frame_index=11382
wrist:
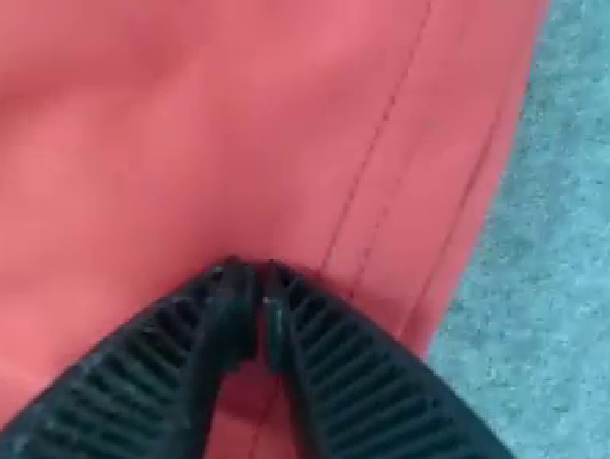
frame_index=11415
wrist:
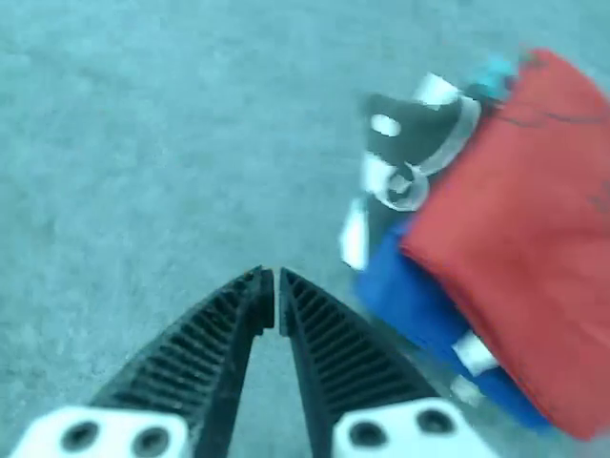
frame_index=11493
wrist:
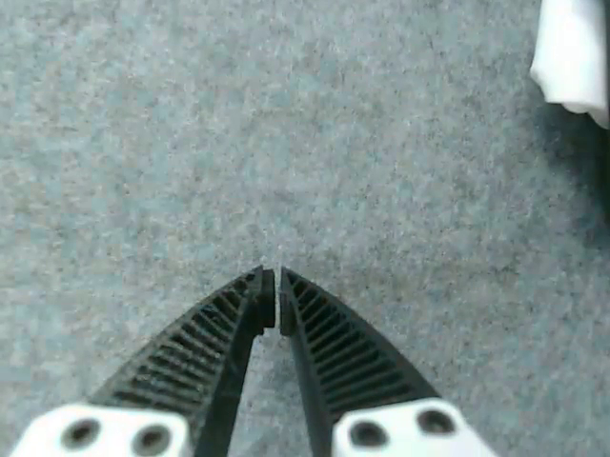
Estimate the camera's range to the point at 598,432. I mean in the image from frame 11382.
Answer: 22.8cm.
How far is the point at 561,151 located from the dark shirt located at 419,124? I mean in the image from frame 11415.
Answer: 7.7cm.
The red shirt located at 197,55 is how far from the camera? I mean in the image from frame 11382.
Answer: 15.0cm.
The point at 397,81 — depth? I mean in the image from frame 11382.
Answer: 15.3cm.
